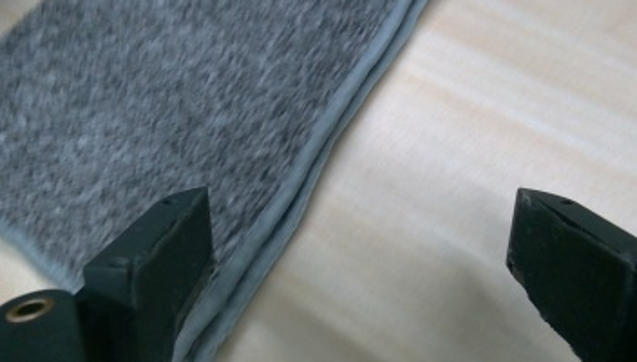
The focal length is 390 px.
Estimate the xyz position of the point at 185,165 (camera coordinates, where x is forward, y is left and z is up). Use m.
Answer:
(0.130, 0.043, 0.005)

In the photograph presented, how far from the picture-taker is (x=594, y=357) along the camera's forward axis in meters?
0.07

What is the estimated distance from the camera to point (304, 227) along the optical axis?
0.401 feet

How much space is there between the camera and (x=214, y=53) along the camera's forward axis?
0.481ft

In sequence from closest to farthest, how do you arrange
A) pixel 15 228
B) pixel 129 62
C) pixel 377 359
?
1. pixel 377 359
2. pixel 15 228
3. pixel 129 62

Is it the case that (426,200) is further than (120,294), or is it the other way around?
(426,200)

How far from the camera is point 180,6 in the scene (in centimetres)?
15.7

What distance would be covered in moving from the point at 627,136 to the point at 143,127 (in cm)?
15.9

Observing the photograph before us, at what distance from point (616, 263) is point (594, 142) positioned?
79mm

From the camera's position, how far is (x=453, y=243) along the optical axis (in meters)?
0.12

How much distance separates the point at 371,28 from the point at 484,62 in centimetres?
4.3

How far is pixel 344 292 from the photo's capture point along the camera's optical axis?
0.372ft

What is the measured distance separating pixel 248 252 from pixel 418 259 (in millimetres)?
50

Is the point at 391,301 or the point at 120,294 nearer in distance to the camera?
the point at 120,294

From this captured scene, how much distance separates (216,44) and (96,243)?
3.20 inches

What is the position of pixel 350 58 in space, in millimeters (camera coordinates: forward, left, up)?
(145, -12, 45)

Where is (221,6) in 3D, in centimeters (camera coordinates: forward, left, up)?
(15.6, 3.8, 6.9)

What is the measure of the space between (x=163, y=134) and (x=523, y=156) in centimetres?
11.9

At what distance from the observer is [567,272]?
72 mm

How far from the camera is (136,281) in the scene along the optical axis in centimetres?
6.1

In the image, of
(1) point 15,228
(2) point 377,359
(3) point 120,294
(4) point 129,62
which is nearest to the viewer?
(3) point 120,294

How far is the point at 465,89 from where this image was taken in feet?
0.45

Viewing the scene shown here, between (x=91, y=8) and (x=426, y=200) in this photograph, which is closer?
(x=426, y=200)
